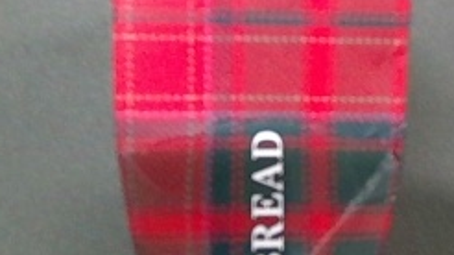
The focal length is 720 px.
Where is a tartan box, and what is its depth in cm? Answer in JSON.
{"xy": [261, 63], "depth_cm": 8.1}
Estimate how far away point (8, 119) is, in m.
0.20
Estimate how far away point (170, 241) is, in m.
0.08
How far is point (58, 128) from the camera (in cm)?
19.7
